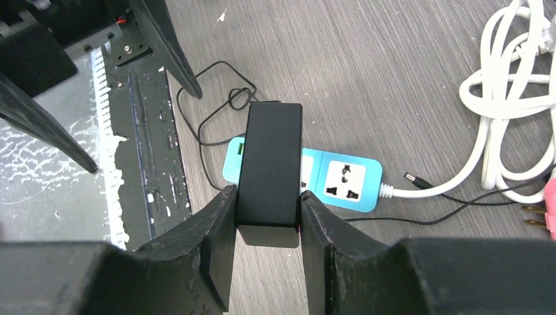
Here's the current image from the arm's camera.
Query: Report the depth value at the spot at pixel [147, 239]. (Unit: millimeters) Just the number.
Result: 355
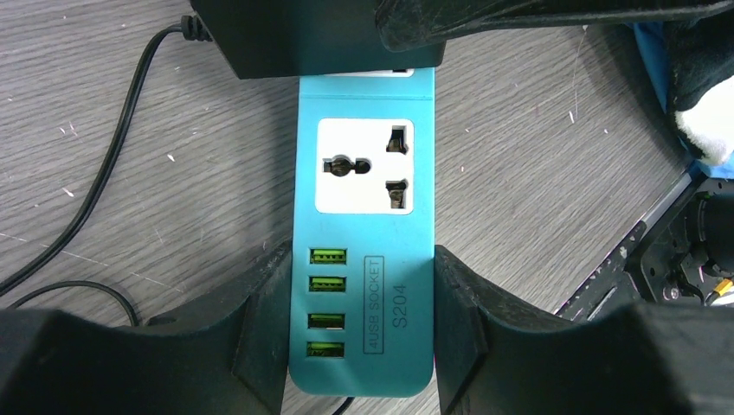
Query: Report the depth value at the spot at pixel [440, 36]. (Unit: millimeters) Just the number.
Result: 98
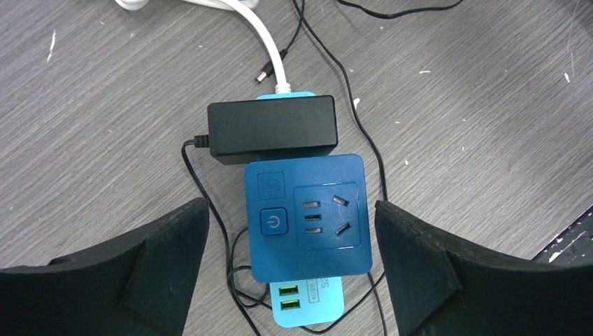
Query: Report the depth value at the spot at pixel [358, 246]. (Unit: millimeters) Just the number.
Result: 145
